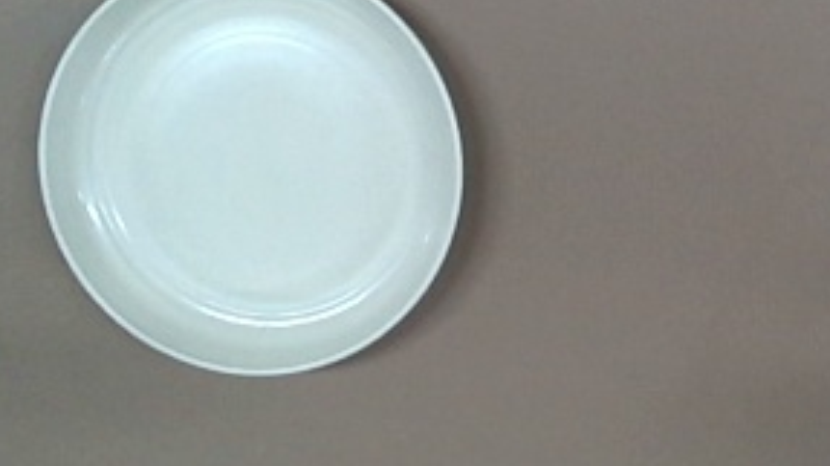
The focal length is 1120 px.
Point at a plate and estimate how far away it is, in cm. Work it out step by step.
Pixel: (250, 125)
Opposite edges: (39, 163), (461, 163)
Size in the image = 461 - 39 = 422 px
Actual size ~ 19.8 cm
Depth = focal length * actual size / size in the image = 1120 * 19.8 / 422 = 52.5 cm
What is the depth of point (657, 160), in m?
0.530
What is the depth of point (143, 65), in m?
0.528
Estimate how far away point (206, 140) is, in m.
0.535
